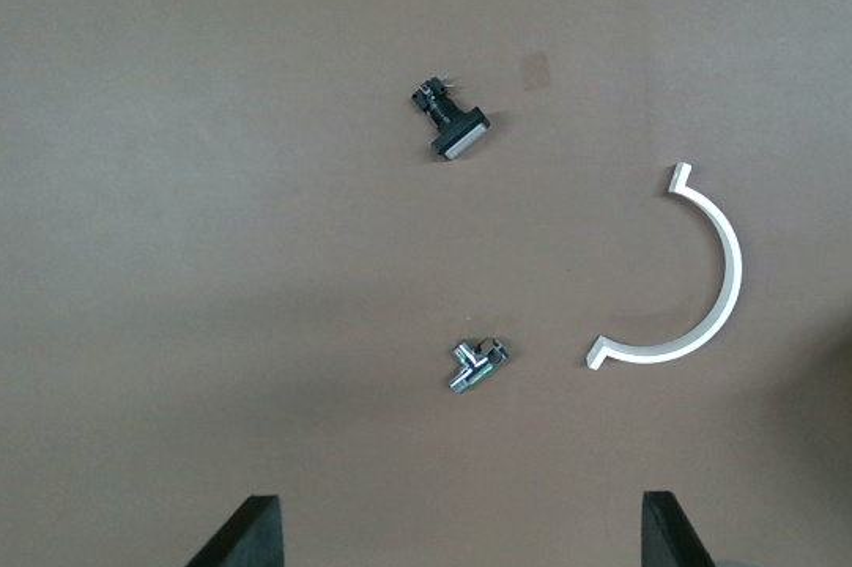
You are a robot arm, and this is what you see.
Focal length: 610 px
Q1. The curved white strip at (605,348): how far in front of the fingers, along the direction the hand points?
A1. Close to 37.5 cm.

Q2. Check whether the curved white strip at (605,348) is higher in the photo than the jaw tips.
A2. Yes.

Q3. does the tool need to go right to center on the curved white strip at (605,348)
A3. yes

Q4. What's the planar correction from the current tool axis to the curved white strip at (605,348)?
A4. You'd move 9.9 cm to the right and 3.5 cm down.

